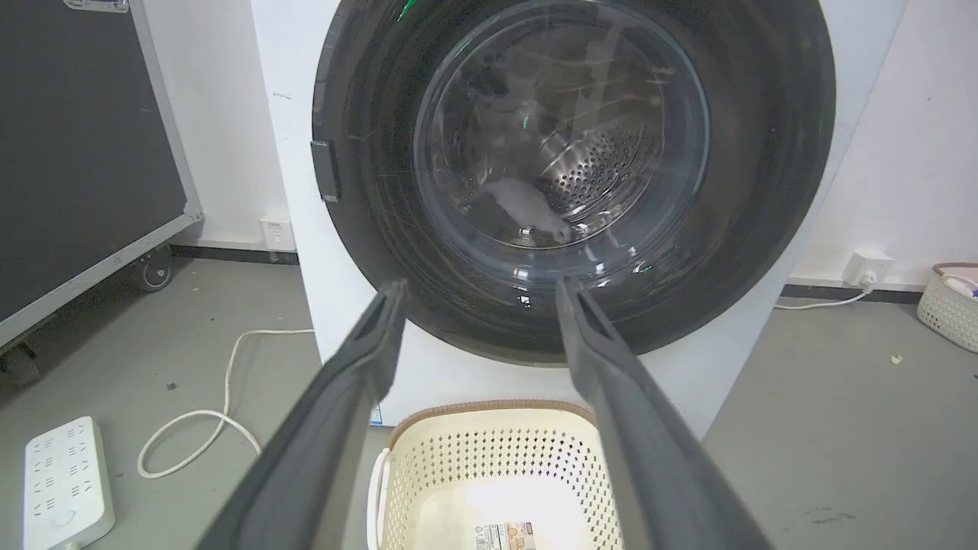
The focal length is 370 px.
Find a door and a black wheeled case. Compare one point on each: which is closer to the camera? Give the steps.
Door: pixel (764, 152), depth ≈ 33.7 cm
Black wheeled case: pixel (77, 152), depth ≈ 71.1 cm
Depths: 33.7 < 71.1
Closer to the camera: door
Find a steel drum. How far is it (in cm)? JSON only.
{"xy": [596, 167], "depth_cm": 43.7}
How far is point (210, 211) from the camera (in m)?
1.069
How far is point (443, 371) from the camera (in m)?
0.551
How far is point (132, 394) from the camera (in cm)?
69.7
